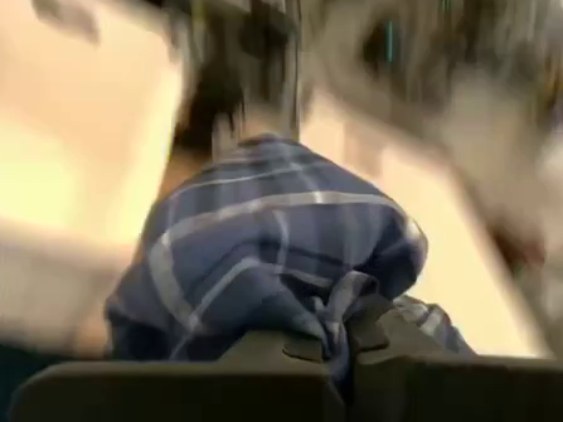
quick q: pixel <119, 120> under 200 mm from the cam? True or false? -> False.
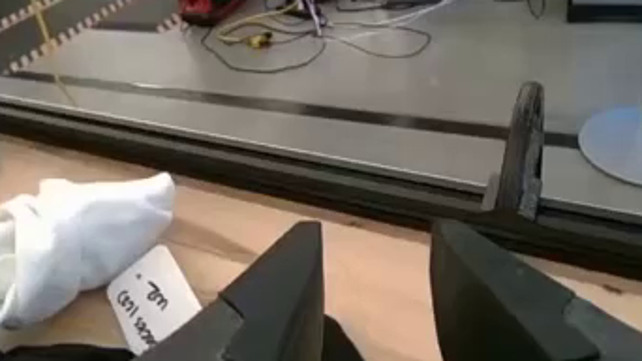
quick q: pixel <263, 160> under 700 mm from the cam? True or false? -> True.
